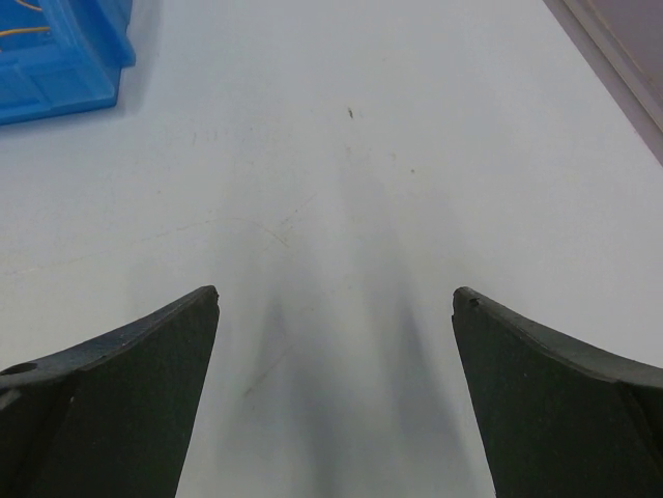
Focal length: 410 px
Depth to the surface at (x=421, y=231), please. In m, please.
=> About 0.23m from the camera.
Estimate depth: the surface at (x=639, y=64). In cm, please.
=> Somewhere near 31cm.
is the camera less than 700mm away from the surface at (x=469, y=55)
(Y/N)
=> Y
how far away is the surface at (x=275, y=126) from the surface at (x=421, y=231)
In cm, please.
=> ~13cm
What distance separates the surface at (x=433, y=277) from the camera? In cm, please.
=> Estimated at 22cm.
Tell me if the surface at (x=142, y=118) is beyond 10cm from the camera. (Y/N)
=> Y
